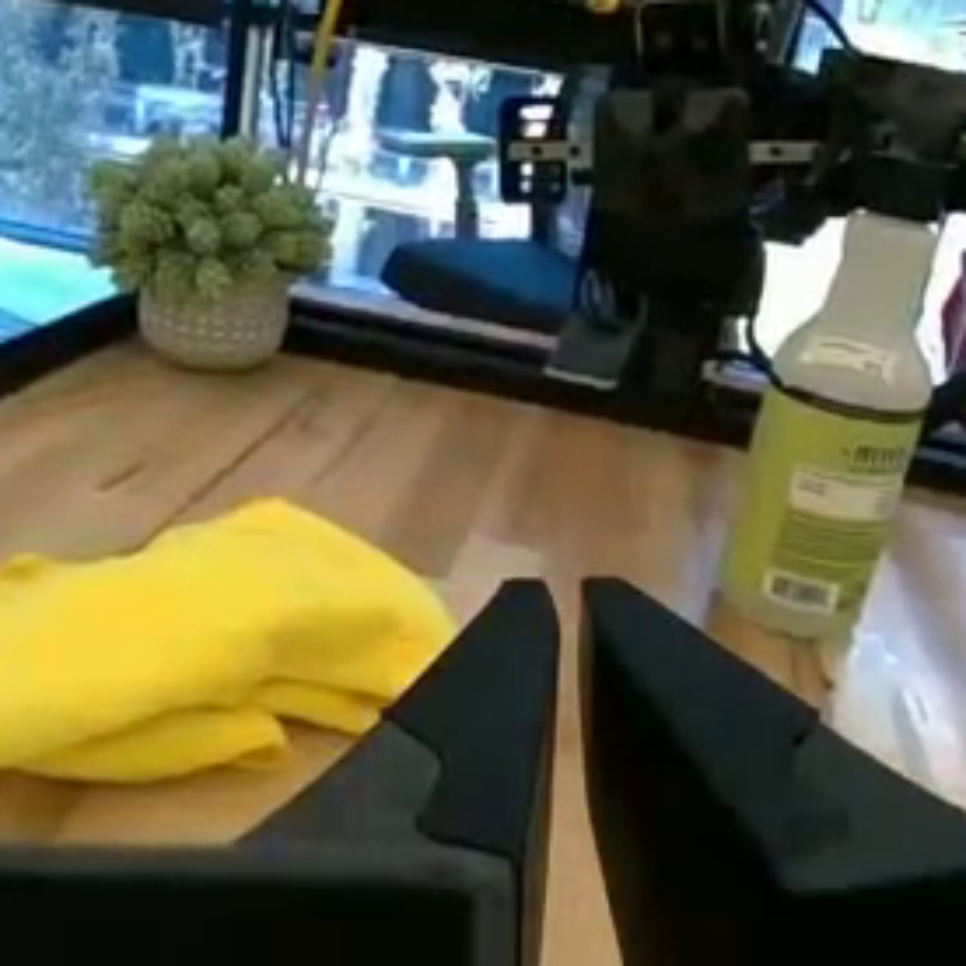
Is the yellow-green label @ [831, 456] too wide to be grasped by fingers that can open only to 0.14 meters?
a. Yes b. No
b.
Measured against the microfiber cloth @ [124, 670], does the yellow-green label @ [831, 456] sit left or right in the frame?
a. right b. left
a.
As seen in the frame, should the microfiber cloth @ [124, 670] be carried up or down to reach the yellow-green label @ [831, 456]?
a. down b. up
b.
